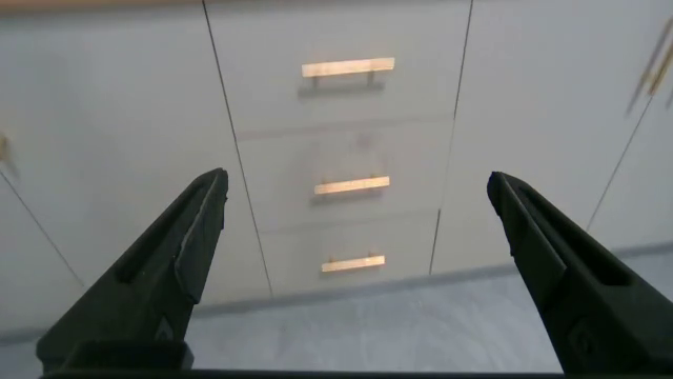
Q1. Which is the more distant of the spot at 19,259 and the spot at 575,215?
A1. spot at 575,215

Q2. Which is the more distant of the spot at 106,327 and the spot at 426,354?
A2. spot at 426,354

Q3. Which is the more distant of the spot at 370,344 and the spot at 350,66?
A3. spot at 370,344

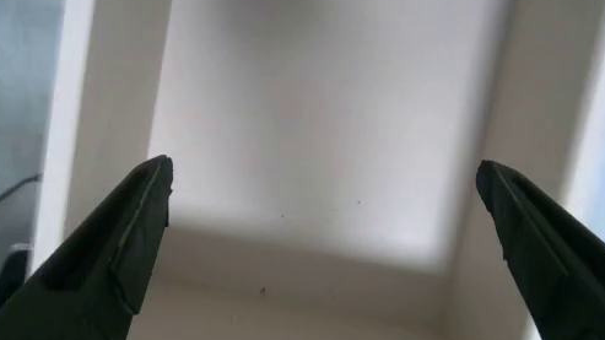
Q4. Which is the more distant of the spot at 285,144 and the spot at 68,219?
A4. spot at 285,144

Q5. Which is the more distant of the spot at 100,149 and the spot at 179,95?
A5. spot at 179,95

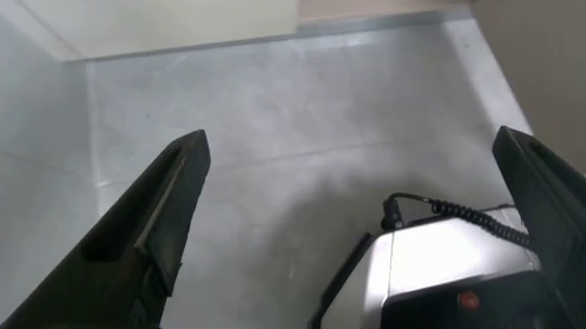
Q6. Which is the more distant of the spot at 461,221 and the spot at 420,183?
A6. spot at 420,183

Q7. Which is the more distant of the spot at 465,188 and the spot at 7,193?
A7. spot at 465,188

